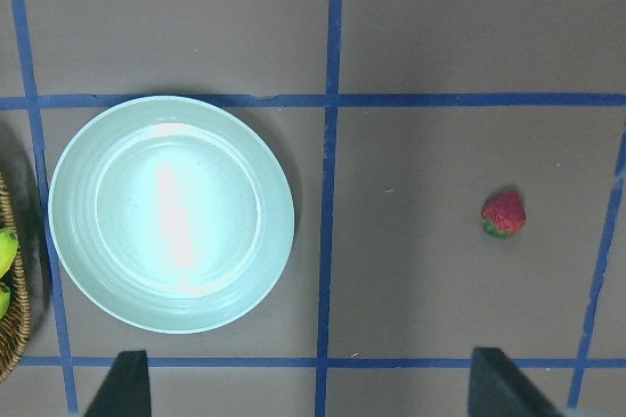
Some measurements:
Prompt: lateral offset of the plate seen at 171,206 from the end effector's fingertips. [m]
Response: From here, 0.099 m to the left.

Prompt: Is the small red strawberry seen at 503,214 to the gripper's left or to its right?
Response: It's right for the small red strawberry seen at 503,214.

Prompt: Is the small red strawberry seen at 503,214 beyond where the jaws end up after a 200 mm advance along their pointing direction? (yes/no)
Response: Yes.

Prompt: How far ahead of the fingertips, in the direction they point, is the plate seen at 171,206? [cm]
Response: 28.6 cm.

